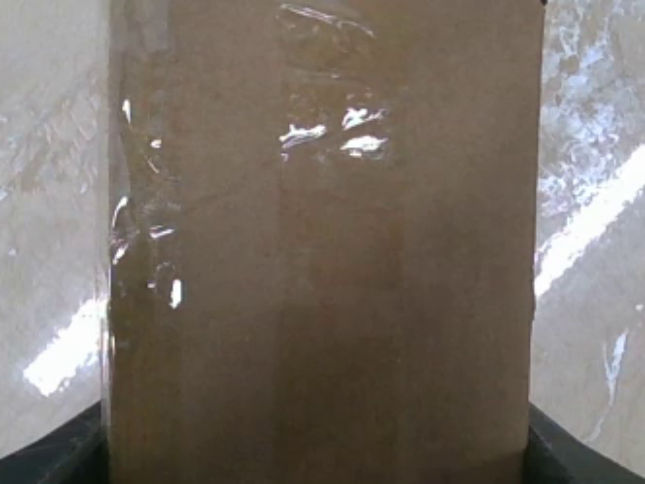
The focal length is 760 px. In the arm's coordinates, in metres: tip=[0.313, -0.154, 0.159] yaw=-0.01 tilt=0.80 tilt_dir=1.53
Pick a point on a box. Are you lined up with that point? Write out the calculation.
Box: pixel (325, 127)
Where the gripper would land if it went straight down: (320, 395)
Error right in the image ~ 0.001 m
Error up in the image ~ 0.046 m
Image right, in the arm's axes = (cos(yaw), sin(yaw)) = (cos(-0.01), sin(-0.01)) = (1.000, -0.010)
Image up, in the arm's axes = (-sin(yaw), cos(yaw)) = (0.010, 1.000)
Move = error right * image right + error up * image up = 0.001 * (1.000, -0.010) + 0.046 * (0.010, 1.000) = (0.001, 0.046) m
Target = tip + move = (0.313, -0.154) + (0.001, 0.046) = (0.314, -0.108) m
Distance to move = sqrt(0.001**2 + 0.046**2) = 0.046 m
Lined up (within 0.02 m)? 0.046 >= 0.02, so no
